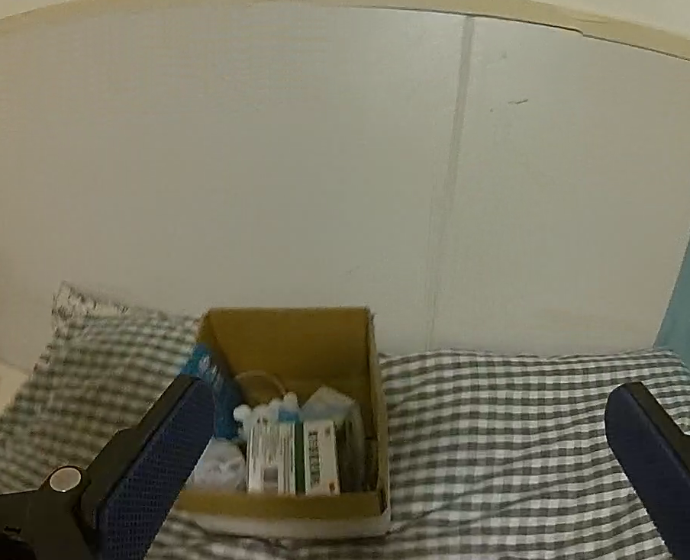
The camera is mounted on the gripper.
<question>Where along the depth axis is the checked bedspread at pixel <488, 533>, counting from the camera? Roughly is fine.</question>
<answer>Somewhere near 37 cm.</answer>
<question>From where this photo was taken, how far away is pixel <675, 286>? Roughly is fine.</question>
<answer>52 cm, roughly.</answer>
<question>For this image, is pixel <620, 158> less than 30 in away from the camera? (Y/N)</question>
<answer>Y.</answer>
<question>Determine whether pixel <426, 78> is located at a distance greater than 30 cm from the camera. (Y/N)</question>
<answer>Y.</answer>
